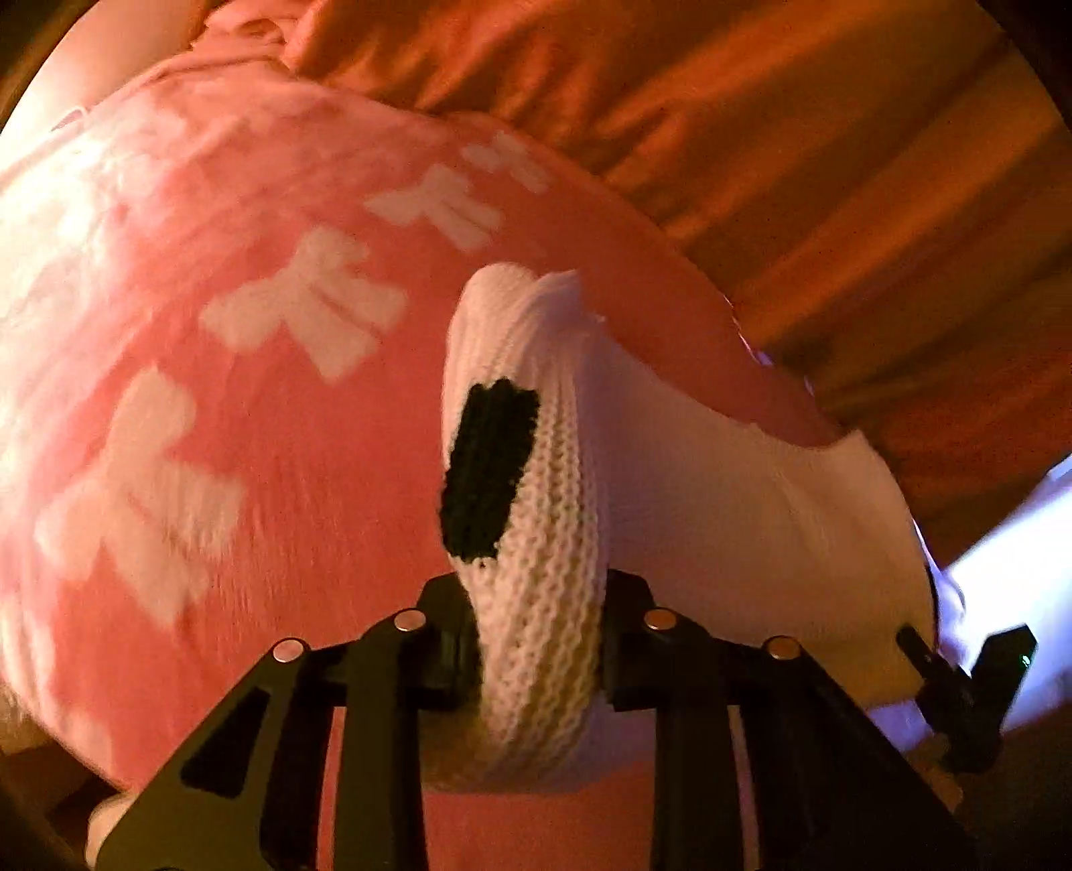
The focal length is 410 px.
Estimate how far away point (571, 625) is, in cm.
7.7
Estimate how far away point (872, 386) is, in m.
0.493
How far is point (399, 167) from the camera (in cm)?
27.1
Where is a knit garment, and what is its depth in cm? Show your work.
Pixel: (522, 512)
Endpoints: (441, 524), (604, 533)
Size in pixels = √((604 - 441)² + (533 - 524)²) = 163 px
Actual size ≈ 3.6 cm
Distance from the camera = focal length × actual size / size in pixels = 410 × 3.6 / 163 = 9.1 cm
